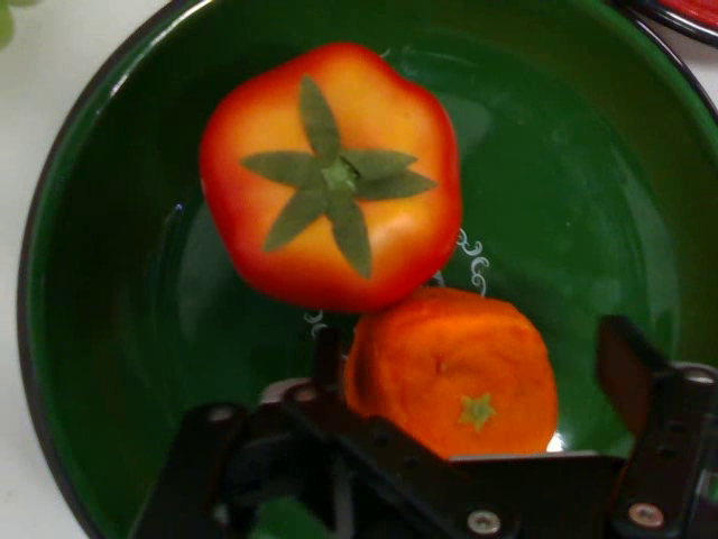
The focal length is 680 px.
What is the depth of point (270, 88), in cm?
17.0
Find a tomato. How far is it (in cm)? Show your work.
Position in the image: (330, 154)
Endpoints: (283, 64), (392, 301)
Size in the image = √((392 - 283)² + (301 - 64)²) = 261 px
Real size ≈ 6.8 cm
Distance = focal length · real size / size in the image = 680 · 6.8 / 261 = 17.7 cm
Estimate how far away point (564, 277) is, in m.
0.230
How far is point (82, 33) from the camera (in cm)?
22.0
